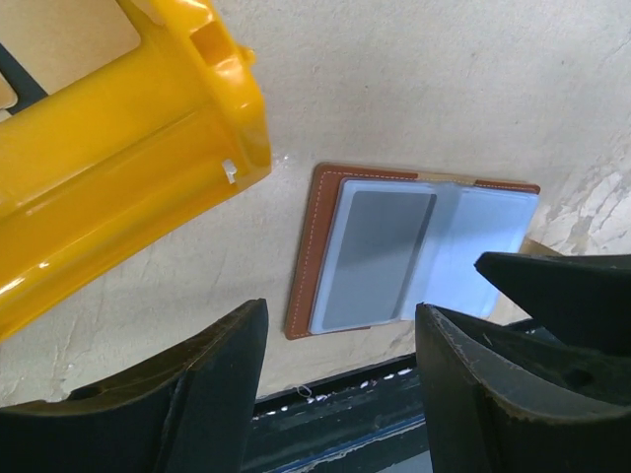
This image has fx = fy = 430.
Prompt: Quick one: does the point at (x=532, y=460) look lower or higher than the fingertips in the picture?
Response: lower

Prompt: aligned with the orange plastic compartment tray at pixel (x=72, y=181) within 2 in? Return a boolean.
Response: false

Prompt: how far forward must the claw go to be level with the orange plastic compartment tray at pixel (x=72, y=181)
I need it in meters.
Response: approximately 0.034 m

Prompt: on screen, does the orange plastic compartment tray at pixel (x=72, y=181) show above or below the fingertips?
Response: above

